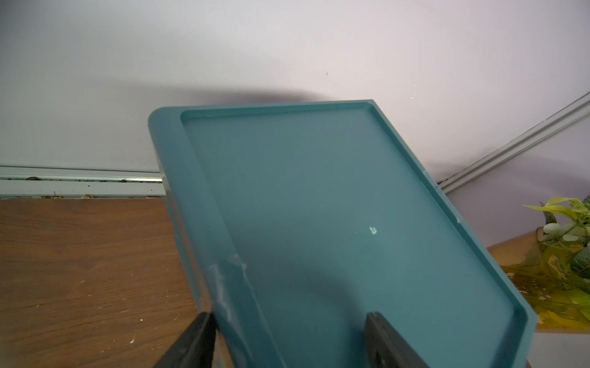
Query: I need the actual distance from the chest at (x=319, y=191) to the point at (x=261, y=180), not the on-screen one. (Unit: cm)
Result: Roughly 3.7 cm in a straight line.
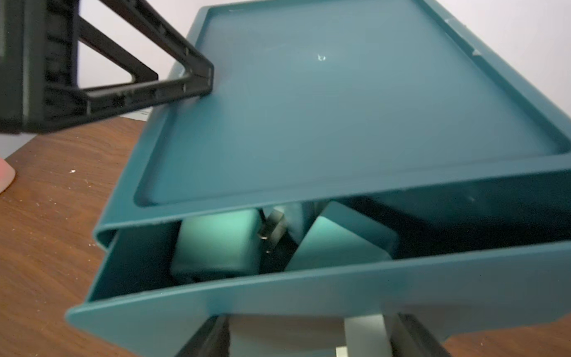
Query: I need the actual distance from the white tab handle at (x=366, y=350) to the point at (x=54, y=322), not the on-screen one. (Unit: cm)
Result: Roughly 37.8 cm in a straight line.
